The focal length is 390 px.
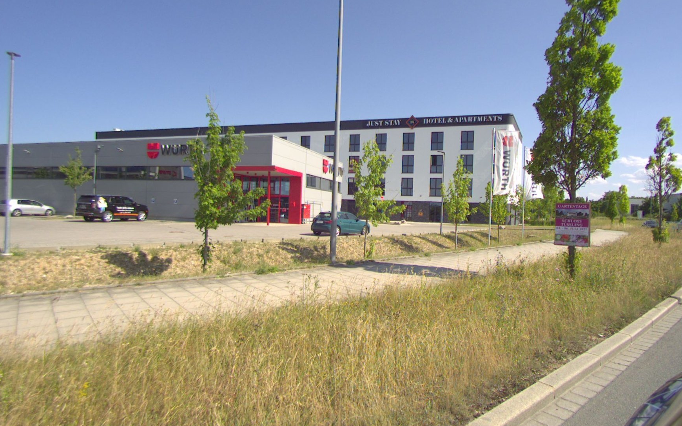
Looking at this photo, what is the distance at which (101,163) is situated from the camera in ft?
117

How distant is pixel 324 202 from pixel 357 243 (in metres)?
19.9

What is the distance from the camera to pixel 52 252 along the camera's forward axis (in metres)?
12.8

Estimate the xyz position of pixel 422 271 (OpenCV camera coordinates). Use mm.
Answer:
(1853, 1285, 8817)

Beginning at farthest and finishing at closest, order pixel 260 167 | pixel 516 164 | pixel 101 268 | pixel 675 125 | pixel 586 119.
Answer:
pixel 260 167, pixel 516 164, pixel 675 125, pixel 101 268, pixel 586 119

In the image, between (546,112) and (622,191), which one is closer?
(546,112)

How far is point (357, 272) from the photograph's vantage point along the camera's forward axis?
841cm

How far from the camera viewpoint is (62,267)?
11.9 metres

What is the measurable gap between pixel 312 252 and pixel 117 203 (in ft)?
63.5

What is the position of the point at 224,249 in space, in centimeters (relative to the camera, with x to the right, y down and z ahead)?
(-473, 142, 1590)

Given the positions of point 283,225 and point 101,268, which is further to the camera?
point 283,225

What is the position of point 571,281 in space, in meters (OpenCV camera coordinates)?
(4.16, 1.20, 6.98)

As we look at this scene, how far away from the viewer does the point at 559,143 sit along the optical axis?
786cm

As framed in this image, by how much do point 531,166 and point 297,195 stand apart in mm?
26001

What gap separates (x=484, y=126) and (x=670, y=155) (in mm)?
37904

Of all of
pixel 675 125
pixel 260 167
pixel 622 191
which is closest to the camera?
pixel 675 125

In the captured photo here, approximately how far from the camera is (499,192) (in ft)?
79.5

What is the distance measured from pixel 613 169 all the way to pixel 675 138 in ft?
41.3

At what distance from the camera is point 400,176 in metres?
56.3

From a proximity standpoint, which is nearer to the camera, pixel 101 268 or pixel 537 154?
pixel 537 154

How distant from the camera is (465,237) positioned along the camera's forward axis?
29.6m

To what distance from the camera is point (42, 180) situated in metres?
38.1

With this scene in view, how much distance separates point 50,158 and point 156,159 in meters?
12.9
